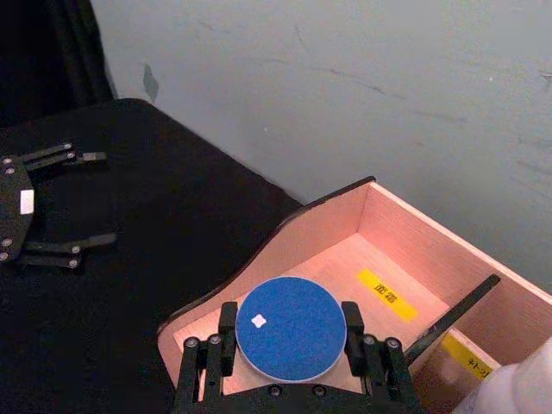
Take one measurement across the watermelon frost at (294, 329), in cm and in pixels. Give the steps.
True size ≈ 4.7 cm
Edges: (235, 329), (345, 329)
Size in the image = 345 - 235 = 110 px
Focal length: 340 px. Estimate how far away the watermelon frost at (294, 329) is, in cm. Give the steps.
Distance from the camera = focal length · true size / size in the image = 340 · 4.7 / 110 = 14.5 cm
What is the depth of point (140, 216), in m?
0.44
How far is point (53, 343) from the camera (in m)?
0.30
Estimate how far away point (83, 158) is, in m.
0.28
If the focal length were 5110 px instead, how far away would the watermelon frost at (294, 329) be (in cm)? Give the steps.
Distance from the camera = focal length · true size / size in the image = 5110 · 4.7 / 110 = 218.3 cm
